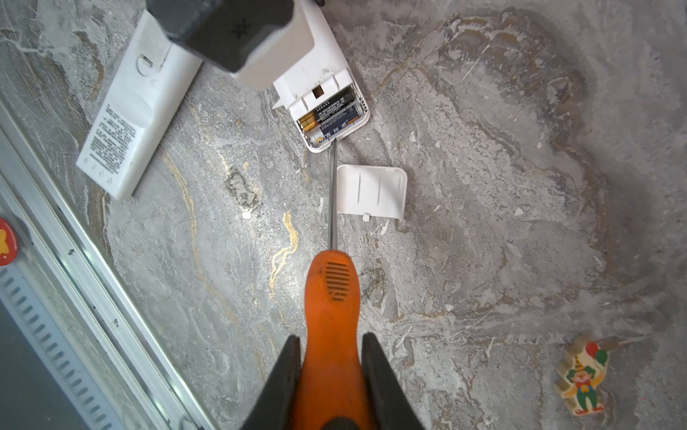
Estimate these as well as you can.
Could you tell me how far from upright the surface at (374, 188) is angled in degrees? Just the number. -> 86
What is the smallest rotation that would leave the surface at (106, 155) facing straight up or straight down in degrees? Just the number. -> 9
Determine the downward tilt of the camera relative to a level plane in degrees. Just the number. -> 81
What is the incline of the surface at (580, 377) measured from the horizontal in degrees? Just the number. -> 1
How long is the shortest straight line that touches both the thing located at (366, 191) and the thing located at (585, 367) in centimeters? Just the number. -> 15.6
